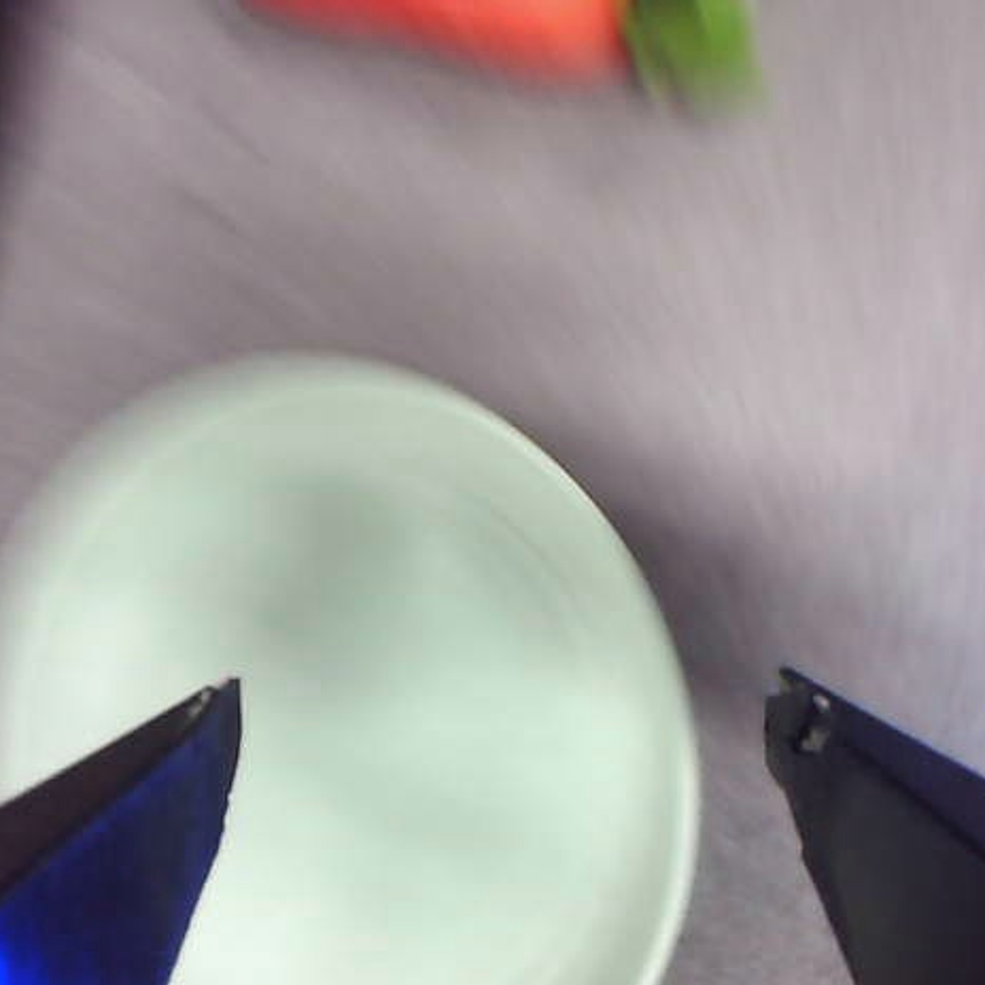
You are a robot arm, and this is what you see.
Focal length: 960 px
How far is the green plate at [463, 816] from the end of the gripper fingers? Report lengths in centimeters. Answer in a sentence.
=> Measured at the fingertips, my distance to the green plate is 14.8 cm.
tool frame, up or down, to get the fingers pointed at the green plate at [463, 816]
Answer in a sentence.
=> For pointing at the green plate at [463, 816], the required vertical shift in the gripper's own frame is down.
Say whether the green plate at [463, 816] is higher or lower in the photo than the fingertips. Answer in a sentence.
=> In the photo, the green plate at [463, 816] appears lower than the fingertips.
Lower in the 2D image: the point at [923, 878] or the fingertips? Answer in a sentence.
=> In the 2D image, the point at [923, 878] appears lower than the fingertips.
